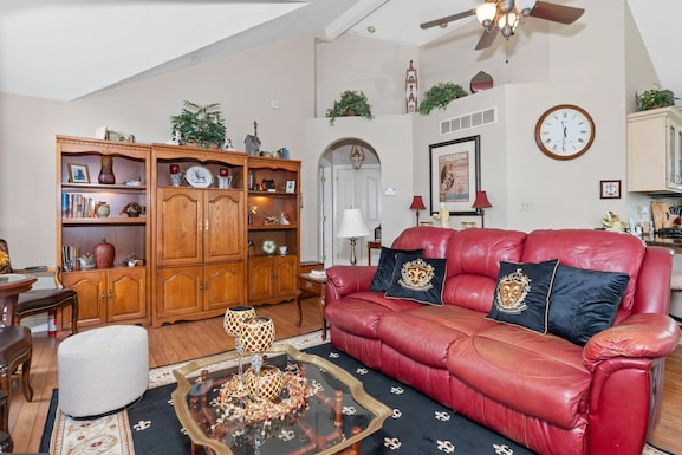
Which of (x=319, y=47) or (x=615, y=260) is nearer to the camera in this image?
(x=615, y=260)

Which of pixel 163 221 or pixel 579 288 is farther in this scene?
pixel 163 221

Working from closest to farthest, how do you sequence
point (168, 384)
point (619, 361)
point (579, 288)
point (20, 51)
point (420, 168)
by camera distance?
point (619, 361) < point (579, 288) < point (168, 384) < point (20, 51) < point (420, 168)

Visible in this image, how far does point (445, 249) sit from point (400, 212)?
2407 mm

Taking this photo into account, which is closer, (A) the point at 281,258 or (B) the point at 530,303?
(B) the point at 530,303

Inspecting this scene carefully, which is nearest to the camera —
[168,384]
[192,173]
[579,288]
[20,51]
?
[579,288]

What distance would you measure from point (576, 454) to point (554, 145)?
11.6ft

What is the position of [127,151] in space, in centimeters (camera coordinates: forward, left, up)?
(374, 224, 79)

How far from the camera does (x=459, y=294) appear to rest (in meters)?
2.75

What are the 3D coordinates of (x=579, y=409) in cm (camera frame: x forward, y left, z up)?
(153, -105, -80)

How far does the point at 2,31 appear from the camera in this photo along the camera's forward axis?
2.94 metres

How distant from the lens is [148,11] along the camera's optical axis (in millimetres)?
3276

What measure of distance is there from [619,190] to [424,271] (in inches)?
107

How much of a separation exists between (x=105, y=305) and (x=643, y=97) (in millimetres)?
6194

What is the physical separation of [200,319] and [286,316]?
0.99 meters

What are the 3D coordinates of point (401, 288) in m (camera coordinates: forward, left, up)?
(2.89, -0.50, -0.51)

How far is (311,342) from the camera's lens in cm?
337

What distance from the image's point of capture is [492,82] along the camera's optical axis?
456cm

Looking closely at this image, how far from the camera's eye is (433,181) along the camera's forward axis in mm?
5062

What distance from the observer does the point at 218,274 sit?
4.23 meters

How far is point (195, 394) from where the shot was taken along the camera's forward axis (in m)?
1.69

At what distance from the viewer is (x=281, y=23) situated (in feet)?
14.4

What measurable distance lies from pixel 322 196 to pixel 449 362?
463cm
